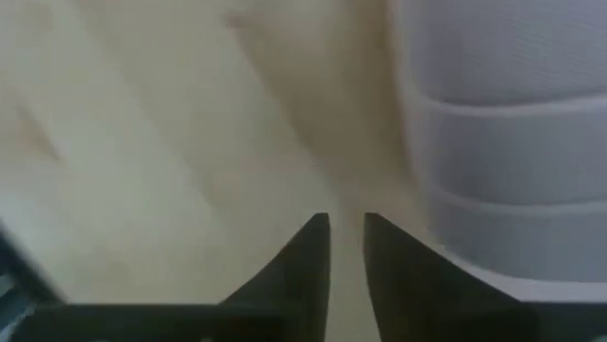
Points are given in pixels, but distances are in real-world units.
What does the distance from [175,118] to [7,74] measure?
0.077 metres

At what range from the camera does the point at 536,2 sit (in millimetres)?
104

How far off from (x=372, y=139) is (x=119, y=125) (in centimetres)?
10.1

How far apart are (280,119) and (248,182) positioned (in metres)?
0.029

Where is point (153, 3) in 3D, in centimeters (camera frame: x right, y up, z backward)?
(-5.3, 5.9, -12.6)

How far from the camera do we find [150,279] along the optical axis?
177mm

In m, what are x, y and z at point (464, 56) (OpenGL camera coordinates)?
(0.054, 0.038, -0.116)

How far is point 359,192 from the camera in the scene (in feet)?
0.451

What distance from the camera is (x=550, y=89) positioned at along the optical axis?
0.369 feet

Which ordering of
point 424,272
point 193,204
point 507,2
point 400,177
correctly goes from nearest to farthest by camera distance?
1. point 424,272
2. point 507,2
3. point 400,177
4. point 193,204

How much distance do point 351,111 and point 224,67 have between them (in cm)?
4.8

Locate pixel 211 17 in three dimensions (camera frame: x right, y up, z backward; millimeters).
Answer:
(-32, 53, -124)

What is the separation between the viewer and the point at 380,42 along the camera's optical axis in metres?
0.114

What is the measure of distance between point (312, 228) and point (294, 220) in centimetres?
5.4

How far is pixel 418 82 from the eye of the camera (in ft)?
0.404

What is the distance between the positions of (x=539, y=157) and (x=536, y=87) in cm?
2.3

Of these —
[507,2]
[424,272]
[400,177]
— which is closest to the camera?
[424,272]

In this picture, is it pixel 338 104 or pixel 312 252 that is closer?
pixel 312 252

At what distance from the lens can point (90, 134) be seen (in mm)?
152

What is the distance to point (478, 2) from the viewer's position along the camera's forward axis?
10.9 cm

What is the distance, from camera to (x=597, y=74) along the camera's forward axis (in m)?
0.108

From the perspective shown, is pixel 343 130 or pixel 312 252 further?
pixel 343 130
